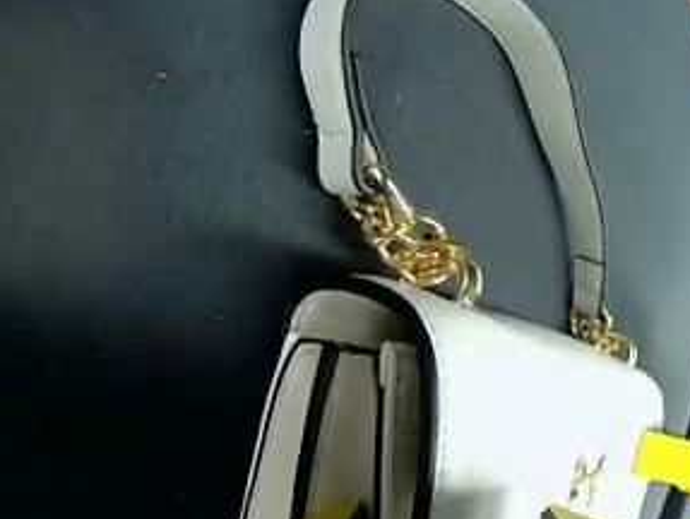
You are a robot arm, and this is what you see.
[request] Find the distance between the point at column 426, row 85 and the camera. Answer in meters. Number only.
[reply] 0.139
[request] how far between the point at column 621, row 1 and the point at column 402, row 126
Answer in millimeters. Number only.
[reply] 199
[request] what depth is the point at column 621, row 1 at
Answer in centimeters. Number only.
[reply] 23.1
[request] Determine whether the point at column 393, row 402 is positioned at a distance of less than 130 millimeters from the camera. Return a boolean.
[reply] True
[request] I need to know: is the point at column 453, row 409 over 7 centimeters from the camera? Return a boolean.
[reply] True
